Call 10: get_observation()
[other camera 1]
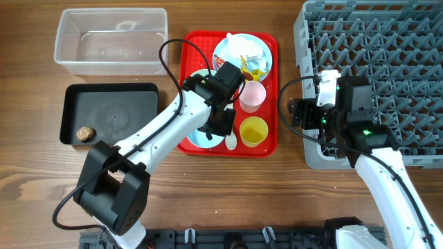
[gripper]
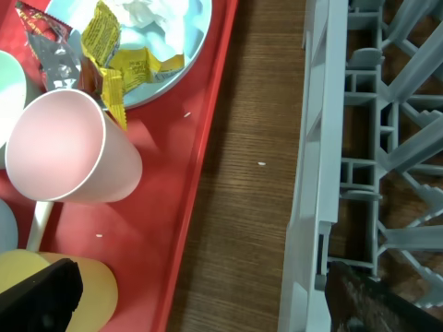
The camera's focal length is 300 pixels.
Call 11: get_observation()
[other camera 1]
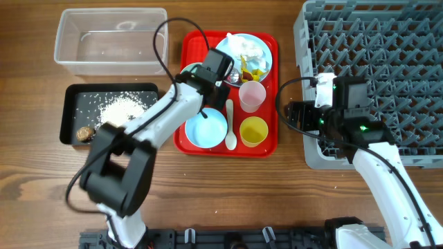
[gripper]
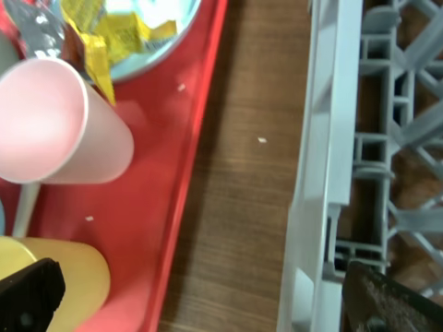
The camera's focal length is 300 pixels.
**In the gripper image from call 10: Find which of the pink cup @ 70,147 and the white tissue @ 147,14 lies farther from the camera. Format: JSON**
{"result": "white tissue"}

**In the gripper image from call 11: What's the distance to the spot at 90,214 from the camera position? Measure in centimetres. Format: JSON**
{"result_cm": 24.0}

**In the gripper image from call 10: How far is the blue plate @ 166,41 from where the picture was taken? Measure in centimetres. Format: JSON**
{"result_cm": 26.1}

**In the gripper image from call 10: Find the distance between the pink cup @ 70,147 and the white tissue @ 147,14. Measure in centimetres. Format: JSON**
{"result_cm": 13.4}

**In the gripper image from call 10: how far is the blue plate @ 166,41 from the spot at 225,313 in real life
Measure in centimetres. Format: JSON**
{"result_cm": 23.0}

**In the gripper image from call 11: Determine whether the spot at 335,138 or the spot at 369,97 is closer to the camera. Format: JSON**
{"result": "spot at 335,138"}

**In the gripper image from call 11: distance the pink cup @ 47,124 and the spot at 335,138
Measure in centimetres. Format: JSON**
{"result_cm": 18.1}

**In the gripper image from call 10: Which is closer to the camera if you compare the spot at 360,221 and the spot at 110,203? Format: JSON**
{"result": "spot at 360,221"}

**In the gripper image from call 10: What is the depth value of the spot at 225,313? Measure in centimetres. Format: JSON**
{"result_cm": 22.7}

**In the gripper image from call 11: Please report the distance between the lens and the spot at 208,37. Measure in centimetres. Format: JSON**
{"result_cm": 24.5}

